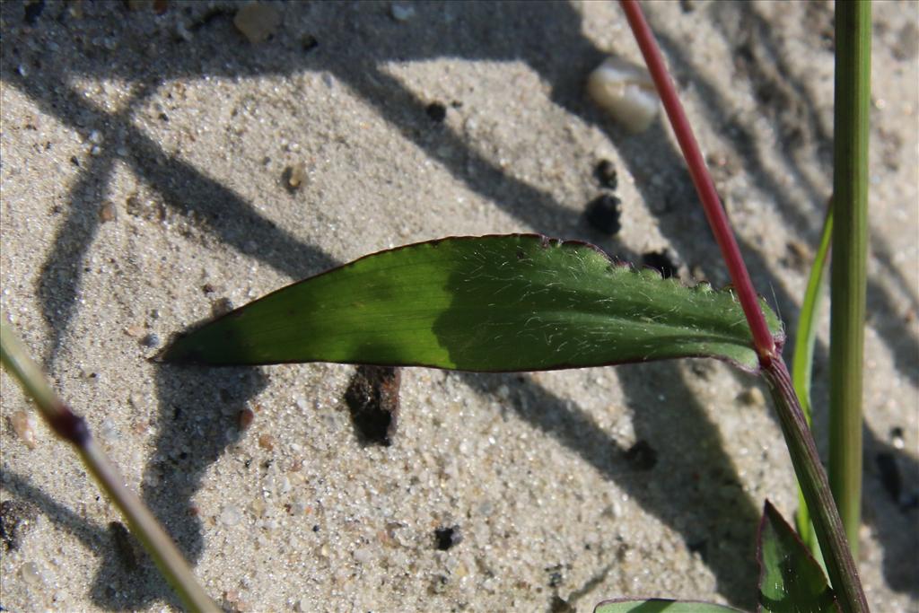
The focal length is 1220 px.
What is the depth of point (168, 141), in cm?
7.8
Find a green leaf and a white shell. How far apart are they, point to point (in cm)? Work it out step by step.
Green leaf: pixel (479, 312), depth: about 6.9 cm
White shell: pixel (624, 92), depth: about 9.0 cm
Difference in the image plane: about 2.0 cm
Depth difference = 9.0 - 6.9 = 2.1 cm
Straight-line distance = sqrt(difference in the image plane^2 + depth difference^2) = sqrt(2.0^2 + 2.1^2) = 2.9 cm
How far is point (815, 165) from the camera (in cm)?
9.9
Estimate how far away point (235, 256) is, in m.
0.077
